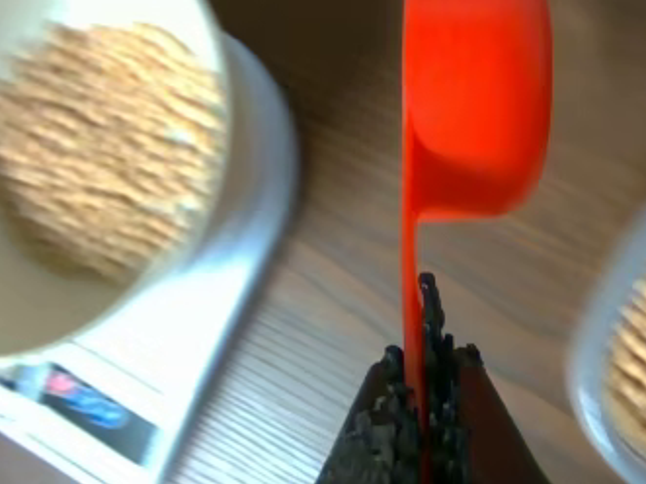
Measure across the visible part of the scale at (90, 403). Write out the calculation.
Actual size ≈ 19.1 cm
Opposite edges: (9, 436), (296, 174)
Size in the image = √((296 - 9)² + (436 - 174)²) = 389 px
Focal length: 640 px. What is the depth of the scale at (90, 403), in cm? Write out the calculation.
Distance = focal length × actual size / size in the image = 640 × 19.1 / 389 = 31.4 cm
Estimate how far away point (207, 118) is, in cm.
26.9
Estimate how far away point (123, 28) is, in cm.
27.7
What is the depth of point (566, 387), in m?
0.28
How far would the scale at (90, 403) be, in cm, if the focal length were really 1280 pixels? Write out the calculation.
Distance = focal length × actual size / size in the image = 1280 × 19.1 / 389 = 62.8 cm
